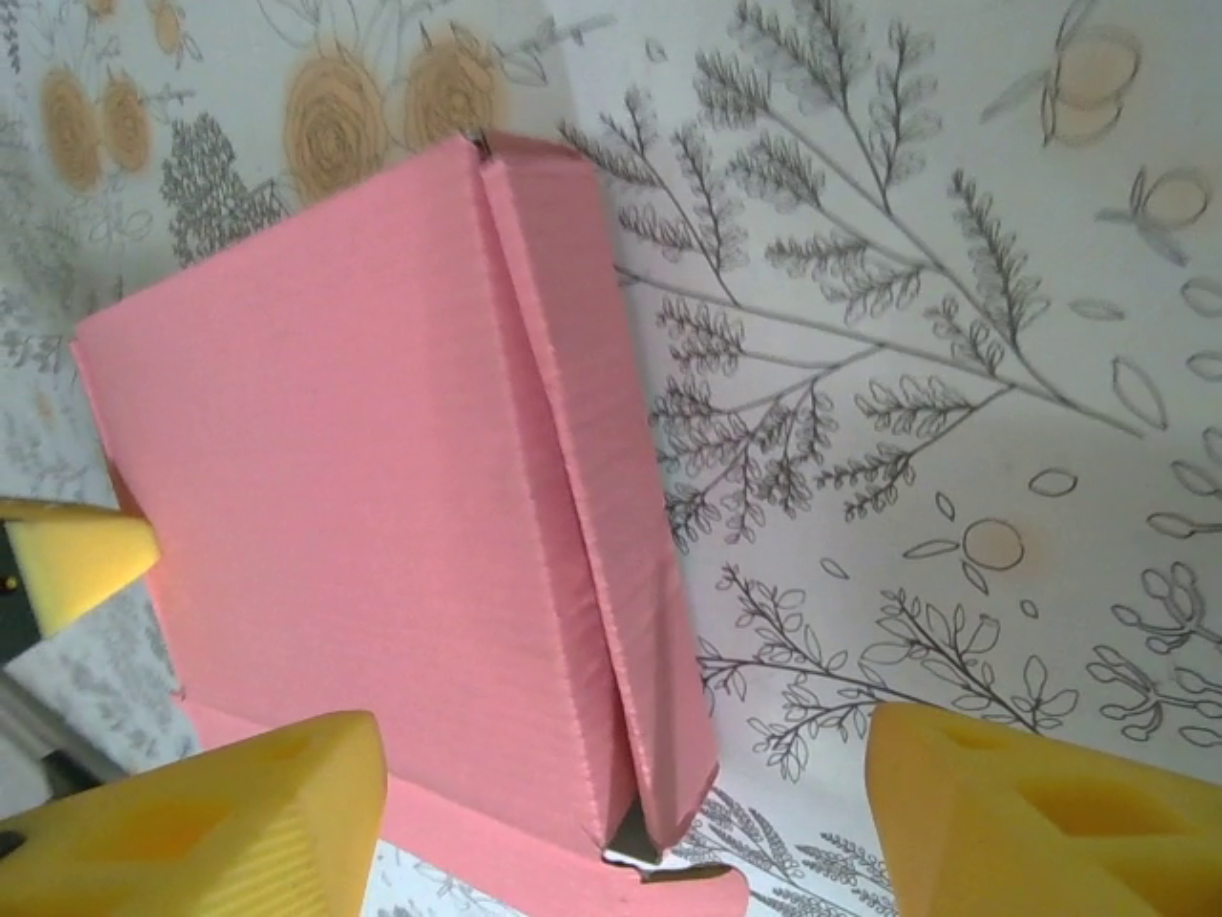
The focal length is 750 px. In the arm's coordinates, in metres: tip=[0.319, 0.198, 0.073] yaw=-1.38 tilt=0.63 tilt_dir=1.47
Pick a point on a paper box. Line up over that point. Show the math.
Paper box: at (371, 419)
Spot straight below the gripper: (807, 573)
Error right in the image ≈ -0.079 m
Error up in the image ≈ 0.028 m
Image right, in the arm's axes = (cos(yaw), sin(yaw)) = (cos(-1.38), sin(-1.38)) = (0.190, -0.982)
Image up, in the arm's axes = (-sin(yaw), cos(yaw)) = (0.982, 0.190)
Move = error right × image right + error up × image up = -0.079 × (0.190, -0.982) + 0.028 × (0.982, 0.190) = (0.012, 0.083) m
Goal = tip + move = (0.319, 0.198) + (0.012, 0.083) = (0.331, 0.281) m
Distance to move = √(0.012² + 0.083²) = 0.084 m
Already lined up (within 0.02 m)? 0.084 ≥ 0.02, so no
